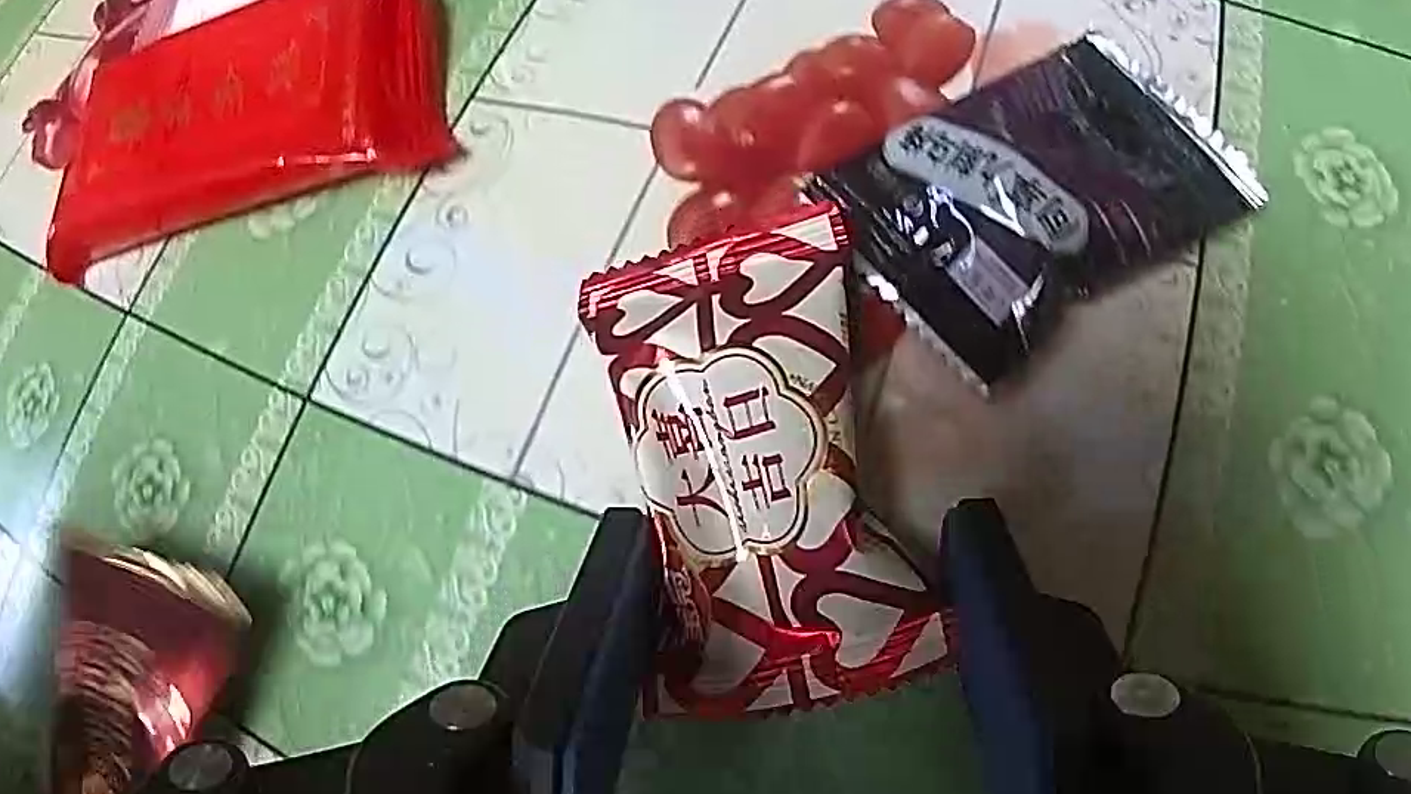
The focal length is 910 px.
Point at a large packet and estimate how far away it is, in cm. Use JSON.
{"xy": [789, 604], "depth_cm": 11.3}
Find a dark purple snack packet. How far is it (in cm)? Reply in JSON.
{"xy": [1068, 176], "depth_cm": 13.3}
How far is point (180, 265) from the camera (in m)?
0.16
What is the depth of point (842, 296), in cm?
12.5
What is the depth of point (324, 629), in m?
0.12
